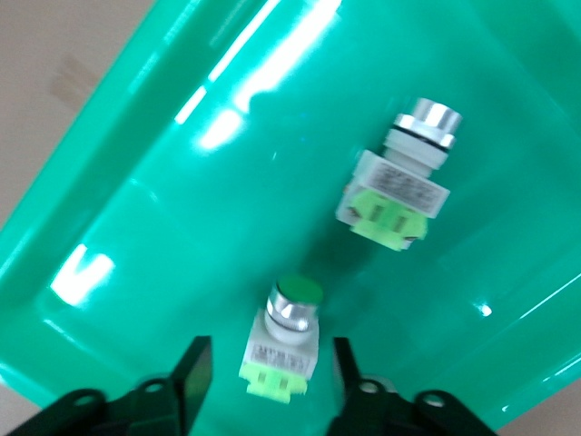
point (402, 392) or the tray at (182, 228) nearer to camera The tray at (182, 228).
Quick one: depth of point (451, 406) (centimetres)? Approx. 10.3 cm.
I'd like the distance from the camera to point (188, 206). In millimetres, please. Approx. 187 mm.
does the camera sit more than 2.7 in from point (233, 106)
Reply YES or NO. YES.
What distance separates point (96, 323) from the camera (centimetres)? Approx. 21.5 cm.
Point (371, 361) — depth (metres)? Approx. 0.218 m.
